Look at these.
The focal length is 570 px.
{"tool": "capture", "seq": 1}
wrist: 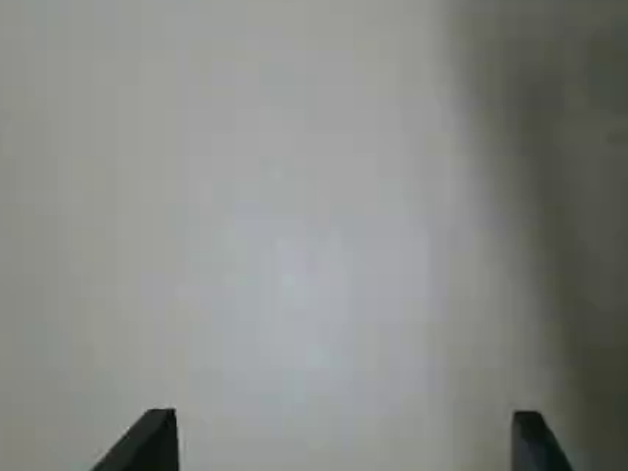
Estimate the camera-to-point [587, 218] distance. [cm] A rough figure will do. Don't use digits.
Fifty-seven centimetres
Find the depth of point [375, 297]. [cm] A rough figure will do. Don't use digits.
Sixty-two centimetres
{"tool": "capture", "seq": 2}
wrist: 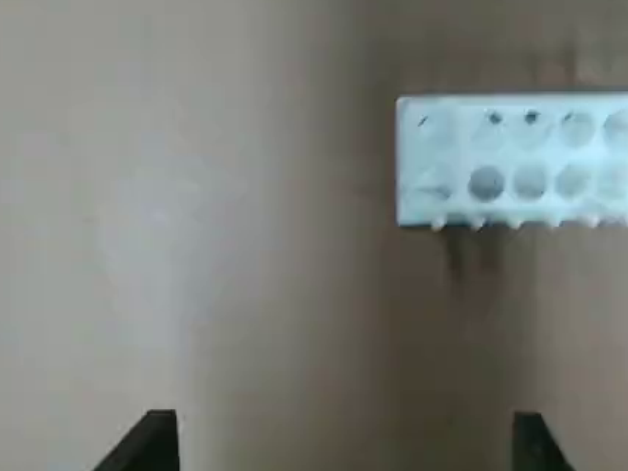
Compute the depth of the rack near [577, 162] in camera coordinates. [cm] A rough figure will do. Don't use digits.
Thirty-five centimetres
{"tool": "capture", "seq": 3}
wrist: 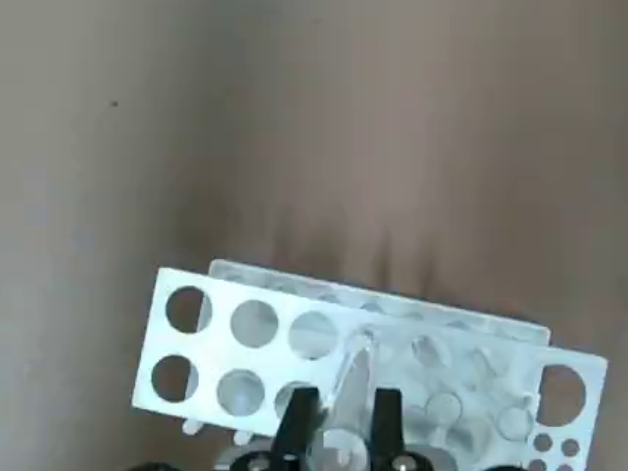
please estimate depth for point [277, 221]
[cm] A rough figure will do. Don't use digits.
Thirty-eight centimetres
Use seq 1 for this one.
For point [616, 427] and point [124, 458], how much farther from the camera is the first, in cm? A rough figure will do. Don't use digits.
Forty-nine centimetres
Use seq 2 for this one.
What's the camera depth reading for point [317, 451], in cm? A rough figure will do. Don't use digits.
Fifty-three centimetres
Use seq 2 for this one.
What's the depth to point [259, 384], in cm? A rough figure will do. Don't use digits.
Fifty-one centimetres
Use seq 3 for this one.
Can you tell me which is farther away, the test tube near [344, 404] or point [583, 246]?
Point [583, 246]
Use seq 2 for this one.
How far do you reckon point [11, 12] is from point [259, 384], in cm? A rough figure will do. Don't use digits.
Thirty-five centimetres
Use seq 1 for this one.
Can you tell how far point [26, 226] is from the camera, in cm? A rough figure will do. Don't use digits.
Sixty-six centimetres
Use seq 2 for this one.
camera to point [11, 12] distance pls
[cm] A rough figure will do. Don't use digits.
Forty-four centimetres
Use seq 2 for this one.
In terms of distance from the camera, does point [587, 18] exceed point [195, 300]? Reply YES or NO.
NO
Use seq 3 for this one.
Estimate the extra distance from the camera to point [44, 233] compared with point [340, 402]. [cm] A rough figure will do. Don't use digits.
Twenty-three centimetres
